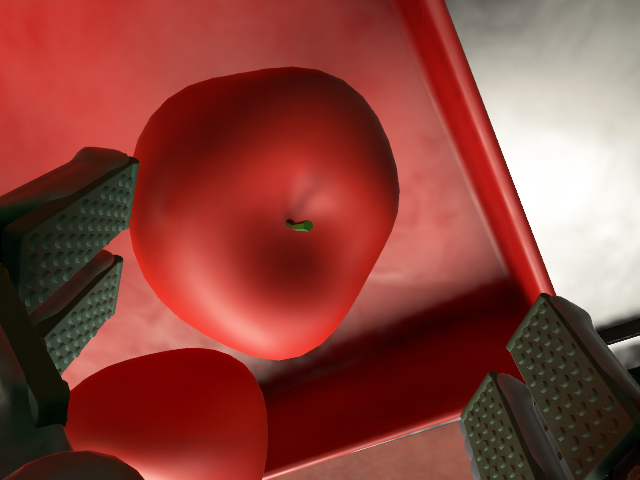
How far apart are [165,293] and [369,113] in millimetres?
87

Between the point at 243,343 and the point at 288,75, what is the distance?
85mm

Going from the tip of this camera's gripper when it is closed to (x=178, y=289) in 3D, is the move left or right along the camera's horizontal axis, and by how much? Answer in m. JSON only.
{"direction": "left", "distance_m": 0.043}

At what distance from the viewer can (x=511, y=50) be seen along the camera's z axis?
0.840ft

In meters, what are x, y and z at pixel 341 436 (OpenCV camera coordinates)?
(0.014, 0.124, 0.293)

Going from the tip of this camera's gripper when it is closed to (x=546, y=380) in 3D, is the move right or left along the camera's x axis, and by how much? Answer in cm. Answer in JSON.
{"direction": "right", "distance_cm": 5.7}

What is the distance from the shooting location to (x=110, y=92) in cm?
26.9

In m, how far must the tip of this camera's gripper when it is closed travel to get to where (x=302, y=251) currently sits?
0.021

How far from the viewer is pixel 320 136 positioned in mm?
139

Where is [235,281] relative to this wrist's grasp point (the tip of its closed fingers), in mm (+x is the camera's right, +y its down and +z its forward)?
(-25, -5, 4)

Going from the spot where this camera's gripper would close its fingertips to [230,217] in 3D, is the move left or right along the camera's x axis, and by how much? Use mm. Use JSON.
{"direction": "left", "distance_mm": 26}

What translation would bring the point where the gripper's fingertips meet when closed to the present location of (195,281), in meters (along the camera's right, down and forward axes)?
(-0.037, -0.006, 0.004)

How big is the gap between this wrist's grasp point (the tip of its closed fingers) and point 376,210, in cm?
3.5

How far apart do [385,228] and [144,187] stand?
0.076 m

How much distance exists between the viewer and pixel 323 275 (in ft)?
0.490

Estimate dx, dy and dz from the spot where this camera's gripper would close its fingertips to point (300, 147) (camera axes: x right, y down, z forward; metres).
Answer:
(-0.006, -0.045, 0.003)

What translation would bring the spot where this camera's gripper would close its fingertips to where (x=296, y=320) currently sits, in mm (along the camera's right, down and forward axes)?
(-7, 8, 12)

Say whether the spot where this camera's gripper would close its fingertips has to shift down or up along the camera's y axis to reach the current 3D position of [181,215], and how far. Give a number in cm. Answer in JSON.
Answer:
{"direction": "up", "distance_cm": 2.5}

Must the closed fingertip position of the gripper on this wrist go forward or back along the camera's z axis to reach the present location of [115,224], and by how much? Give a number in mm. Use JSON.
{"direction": "back", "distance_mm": 19}

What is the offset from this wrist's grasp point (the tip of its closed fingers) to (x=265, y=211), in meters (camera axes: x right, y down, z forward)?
(-0.016, -0.027, 0.008)
